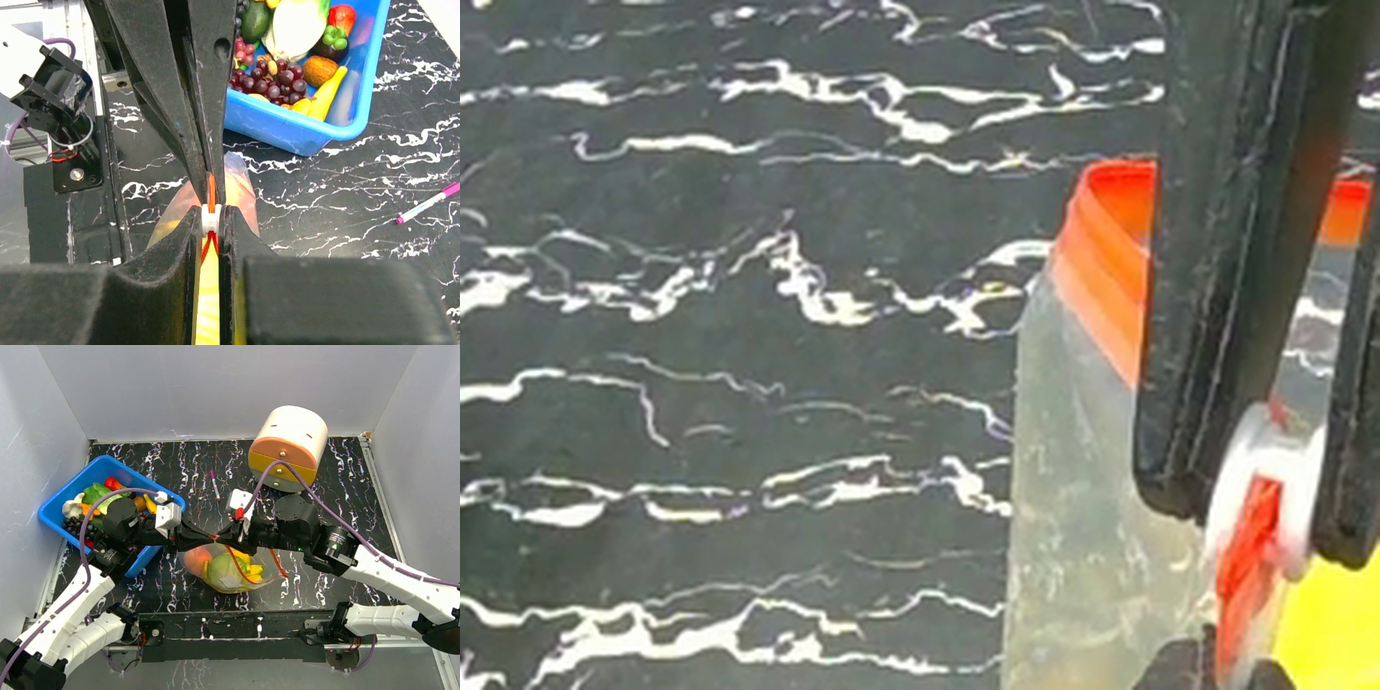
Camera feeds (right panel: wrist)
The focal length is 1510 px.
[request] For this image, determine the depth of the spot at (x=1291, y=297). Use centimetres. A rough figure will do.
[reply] About 14 cm
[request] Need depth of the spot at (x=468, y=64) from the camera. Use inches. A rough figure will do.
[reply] About 30 in
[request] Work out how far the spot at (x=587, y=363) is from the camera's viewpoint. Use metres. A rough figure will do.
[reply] About 0.61 m
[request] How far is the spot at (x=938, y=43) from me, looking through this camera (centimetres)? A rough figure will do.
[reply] About 71 cm
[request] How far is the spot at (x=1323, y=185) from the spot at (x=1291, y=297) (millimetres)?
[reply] About 11 mm
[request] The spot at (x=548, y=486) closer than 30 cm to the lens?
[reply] No
